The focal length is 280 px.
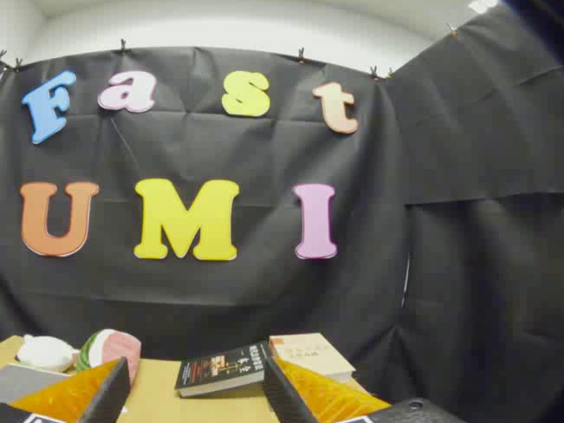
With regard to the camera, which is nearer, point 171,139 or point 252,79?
point 171,139

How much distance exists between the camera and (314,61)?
1188 millimetres

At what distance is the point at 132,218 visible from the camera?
86.5cm

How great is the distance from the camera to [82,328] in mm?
723

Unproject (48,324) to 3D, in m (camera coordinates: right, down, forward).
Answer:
(-0.828, 0.475, 0.671)

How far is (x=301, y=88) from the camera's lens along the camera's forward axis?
3.726 ft

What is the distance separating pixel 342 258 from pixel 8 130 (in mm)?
1563

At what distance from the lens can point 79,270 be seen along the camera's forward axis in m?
0.77

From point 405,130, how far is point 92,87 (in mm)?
1397

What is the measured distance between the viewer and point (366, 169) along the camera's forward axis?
1142 mm

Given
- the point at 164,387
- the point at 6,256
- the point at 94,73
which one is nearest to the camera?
the point at 164,387

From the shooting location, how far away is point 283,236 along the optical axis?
0.99 m

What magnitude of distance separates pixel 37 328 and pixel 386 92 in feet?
6.52

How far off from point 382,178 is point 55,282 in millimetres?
1381

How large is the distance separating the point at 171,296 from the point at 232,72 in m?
1.06

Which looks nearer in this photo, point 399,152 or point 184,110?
point 184,110

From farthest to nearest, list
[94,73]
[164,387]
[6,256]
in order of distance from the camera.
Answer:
[94,73]
[6,256]
[164,387]

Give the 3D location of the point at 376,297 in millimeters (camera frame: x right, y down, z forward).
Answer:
(407, 383, 1051)

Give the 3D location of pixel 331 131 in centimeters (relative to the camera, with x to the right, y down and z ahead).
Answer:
(22.5, -38.6, 113.4)

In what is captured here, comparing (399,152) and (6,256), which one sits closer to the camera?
(6,256)

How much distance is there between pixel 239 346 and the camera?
89.0cm

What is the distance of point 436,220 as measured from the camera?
996 millimetres

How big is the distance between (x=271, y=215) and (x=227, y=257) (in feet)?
0.76
